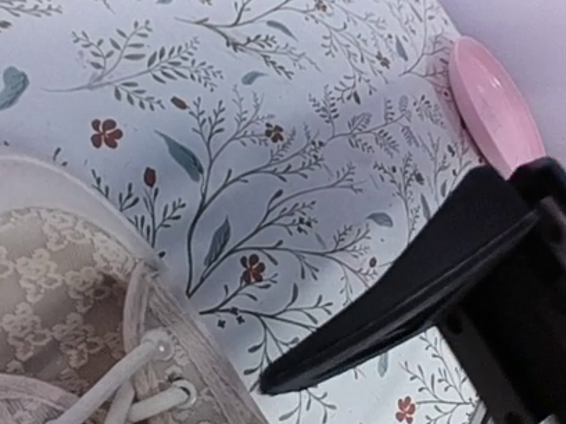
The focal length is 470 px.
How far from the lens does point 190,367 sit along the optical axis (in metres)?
0.14

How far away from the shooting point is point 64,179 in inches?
5.38

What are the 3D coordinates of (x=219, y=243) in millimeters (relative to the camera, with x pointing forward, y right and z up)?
(224, -30, -15)

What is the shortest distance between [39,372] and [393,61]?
0.38 metres

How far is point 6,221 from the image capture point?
0.389ft

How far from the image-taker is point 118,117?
0.21m

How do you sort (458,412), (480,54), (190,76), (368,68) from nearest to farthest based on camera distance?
(190,76), (458,412), (368,68), (480,54)

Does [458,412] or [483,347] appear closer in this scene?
[483,347]

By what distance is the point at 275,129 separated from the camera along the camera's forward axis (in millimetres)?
278

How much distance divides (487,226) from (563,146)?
0.62m

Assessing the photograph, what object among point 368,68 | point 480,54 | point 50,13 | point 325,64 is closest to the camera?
point 50,13

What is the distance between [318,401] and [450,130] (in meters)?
0.31

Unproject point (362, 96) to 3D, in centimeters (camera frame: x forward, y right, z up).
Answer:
(35.4, 6.2, 8.9)

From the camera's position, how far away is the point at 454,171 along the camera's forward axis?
0.41 meters

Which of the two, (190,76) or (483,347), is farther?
(190,76)

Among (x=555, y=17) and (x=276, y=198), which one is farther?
(x=555, y=17)

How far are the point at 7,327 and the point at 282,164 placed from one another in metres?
0.18

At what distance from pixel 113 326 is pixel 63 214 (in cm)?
3.9

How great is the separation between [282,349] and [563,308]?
14.4 centimetres

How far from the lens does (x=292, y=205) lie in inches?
10.37

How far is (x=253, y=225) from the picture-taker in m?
0.24

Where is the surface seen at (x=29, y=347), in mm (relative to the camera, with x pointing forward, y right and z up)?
(125, -76, -41)

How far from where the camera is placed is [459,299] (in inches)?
5.61
